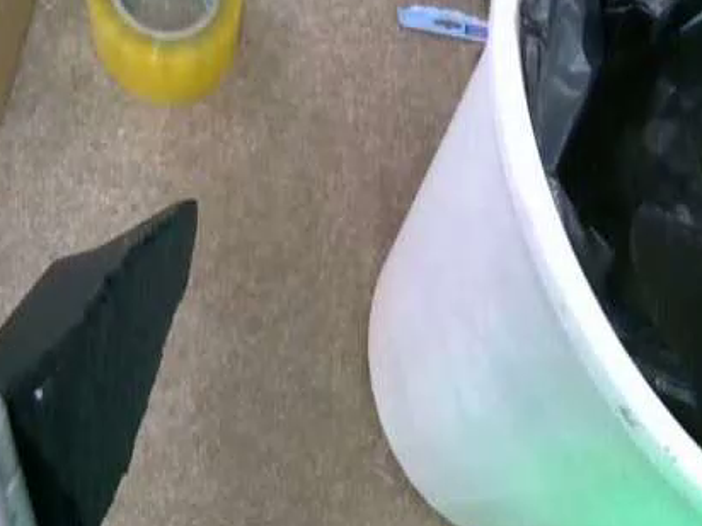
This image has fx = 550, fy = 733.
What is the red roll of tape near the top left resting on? The roll of tape is yellow, not red, and it's resting on the brownish-grey surface.
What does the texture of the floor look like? It looks speckled and mottled, with fine lighter and darker flecks.
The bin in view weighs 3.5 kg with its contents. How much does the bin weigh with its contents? The bin weighs 3.5 kg with its contents.
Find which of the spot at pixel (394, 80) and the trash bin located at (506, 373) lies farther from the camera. Farther: the spot at pixel (394, 80)
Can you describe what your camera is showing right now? I'm looking down at a brownish-grey speckled surface with a large white bin lined with a black plastic bag on the right. A roll of yellow tape sits near the top left, and a small blue object lies at the top beside the bin. A dark, angular piece that is probably part of my gripper reaches in from the left.
